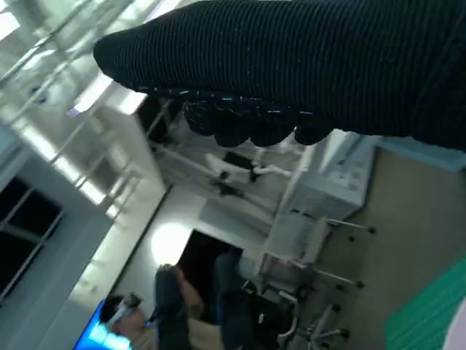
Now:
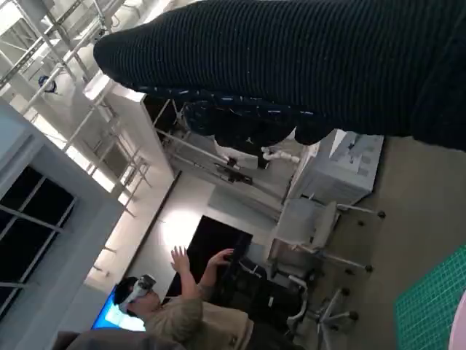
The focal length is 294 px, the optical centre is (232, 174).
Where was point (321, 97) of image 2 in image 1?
on the gripper
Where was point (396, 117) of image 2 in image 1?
on the gripper
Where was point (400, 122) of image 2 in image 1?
on the gripper
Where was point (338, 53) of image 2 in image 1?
on the gripper
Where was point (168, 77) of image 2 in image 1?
on the gripper
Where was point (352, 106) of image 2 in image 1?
on the gripper
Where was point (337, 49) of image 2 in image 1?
on the gripper
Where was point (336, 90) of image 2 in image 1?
on the gripper
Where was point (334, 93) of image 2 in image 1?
on the gripper
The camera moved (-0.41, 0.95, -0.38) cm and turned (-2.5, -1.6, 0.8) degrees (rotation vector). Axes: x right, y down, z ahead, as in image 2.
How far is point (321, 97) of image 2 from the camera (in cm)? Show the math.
Match in image 1: it moves with the camera, so can't triangulate
Depth ~ 7.1 cm
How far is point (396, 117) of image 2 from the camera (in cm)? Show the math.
Match in image 1: it moves with the camera, so can't triangulate
Depth ~ 6.6 cm
